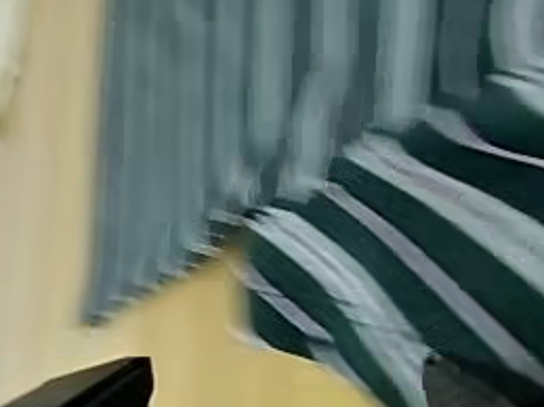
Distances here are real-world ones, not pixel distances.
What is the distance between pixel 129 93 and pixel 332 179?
214 mm

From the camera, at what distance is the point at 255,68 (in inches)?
11.12

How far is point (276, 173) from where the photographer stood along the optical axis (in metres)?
0.254

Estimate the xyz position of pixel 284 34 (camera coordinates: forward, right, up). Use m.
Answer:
(0.268, 0.005, 0.067)

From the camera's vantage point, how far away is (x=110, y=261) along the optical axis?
15.11 inches

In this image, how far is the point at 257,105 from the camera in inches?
10.82

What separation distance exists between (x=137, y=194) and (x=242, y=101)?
0.356ft

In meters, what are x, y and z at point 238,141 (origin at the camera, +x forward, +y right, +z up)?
(0.283, -0.015, 0.026)

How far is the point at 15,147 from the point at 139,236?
13.65 inches

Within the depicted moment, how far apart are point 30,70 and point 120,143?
0.937 feet

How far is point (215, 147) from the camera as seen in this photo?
0.978 ft

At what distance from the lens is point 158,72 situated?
368 millimetres

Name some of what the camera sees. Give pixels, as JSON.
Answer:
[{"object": "cloth", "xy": [469, 256]}]

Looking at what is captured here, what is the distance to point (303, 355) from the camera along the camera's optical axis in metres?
0.221

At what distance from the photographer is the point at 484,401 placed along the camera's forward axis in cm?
7.1
